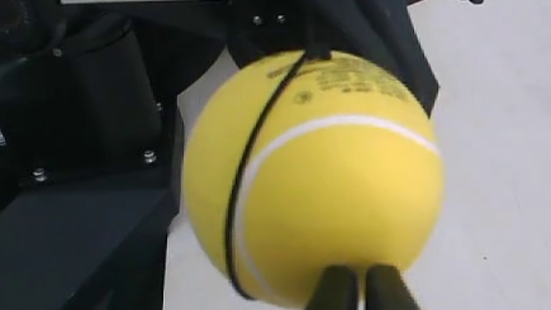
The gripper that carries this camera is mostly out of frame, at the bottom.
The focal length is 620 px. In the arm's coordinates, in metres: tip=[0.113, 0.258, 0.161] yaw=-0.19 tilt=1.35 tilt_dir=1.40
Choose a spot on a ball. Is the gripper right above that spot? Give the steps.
Ball: pixel (313, 182)
Spot straight below the gripper: (365, 306)
Gap right in the image ≈ -0.008 m
Gap up in the image ≈ 0.010 m
Image right, in the arm's axes = (cos(yaw), sin(yaw)) = (cos(-0.19), sin(-0.19)) = (0.982, -0.189)
Image up, in the arm's axes = (-sin(yaw), cos(yaw)) = (0.189, 0.982)
Move = gap right × image right + gap up × image up = -0.008 × (0.982, -0.189) + 0.010 × (0.189, 0.982) = (-0.006, 0.011) m
Goal = tip + move = (0.113, 0.258) + (-0.006, 0.011) = (0.107, 0.269) m
Length of the move = √((-0.006)² + 0.011²) = 0.013 m
Lined up (within 0.02 m)? 0.013 < 0.02, so yes
